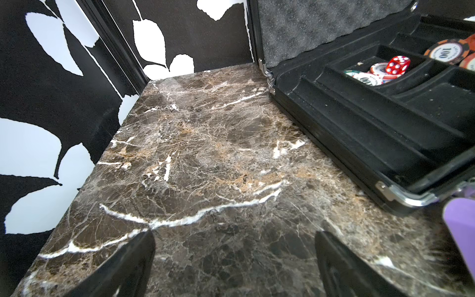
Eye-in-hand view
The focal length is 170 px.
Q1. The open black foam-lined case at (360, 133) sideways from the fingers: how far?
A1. 14.1 cm right, roughly.

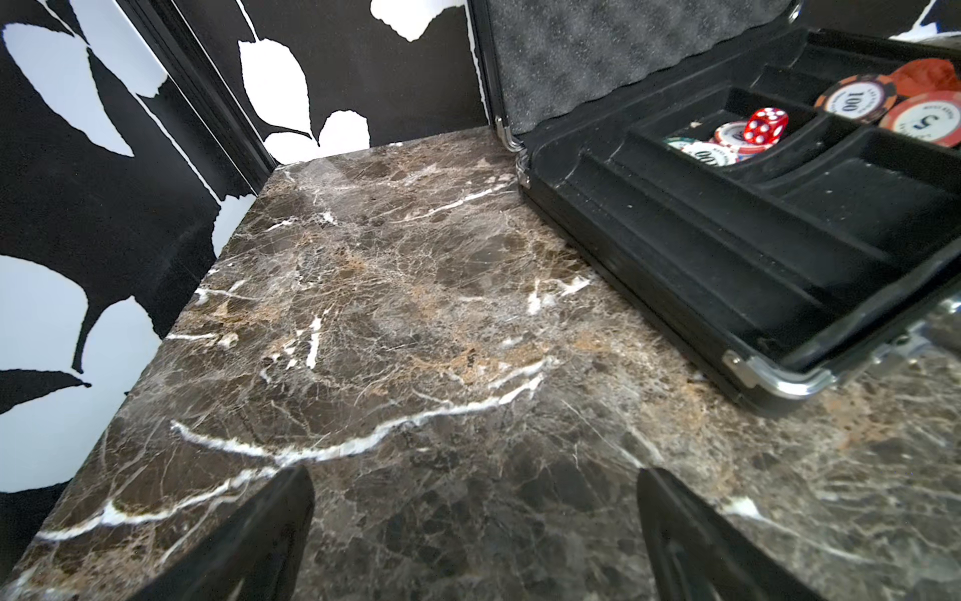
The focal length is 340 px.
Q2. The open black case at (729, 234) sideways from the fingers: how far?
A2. 15.1 cm right, roughly.

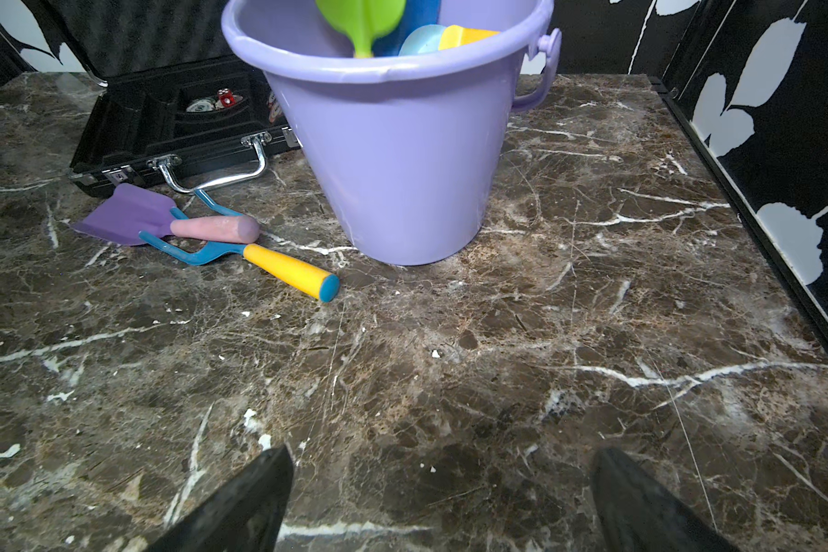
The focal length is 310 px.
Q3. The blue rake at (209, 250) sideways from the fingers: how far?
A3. 23.4 cm left, roughly.

